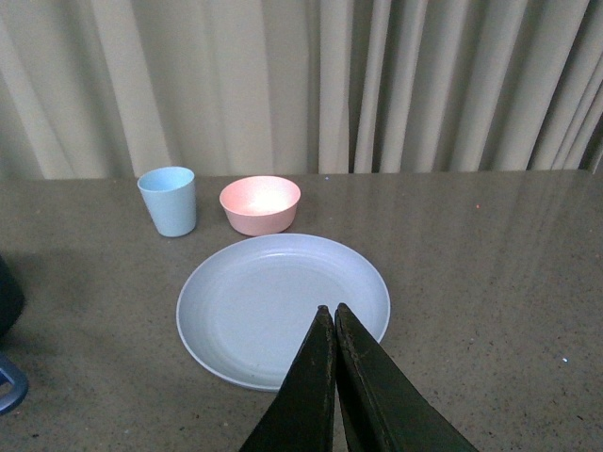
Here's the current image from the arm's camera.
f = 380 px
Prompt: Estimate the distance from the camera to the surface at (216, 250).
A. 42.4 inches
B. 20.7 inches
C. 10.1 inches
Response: B

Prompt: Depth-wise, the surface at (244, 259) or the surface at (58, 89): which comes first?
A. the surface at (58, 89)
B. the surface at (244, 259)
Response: B

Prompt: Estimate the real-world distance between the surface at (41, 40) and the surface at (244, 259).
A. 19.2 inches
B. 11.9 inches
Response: A

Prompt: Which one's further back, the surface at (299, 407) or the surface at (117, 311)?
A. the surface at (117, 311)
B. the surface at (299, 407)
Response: A

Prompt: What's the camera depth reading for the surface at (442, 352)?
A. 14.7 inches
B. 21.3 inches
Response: A

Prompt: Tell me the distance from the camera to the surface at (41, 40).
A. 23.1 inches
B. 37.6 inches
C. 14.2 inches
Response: A

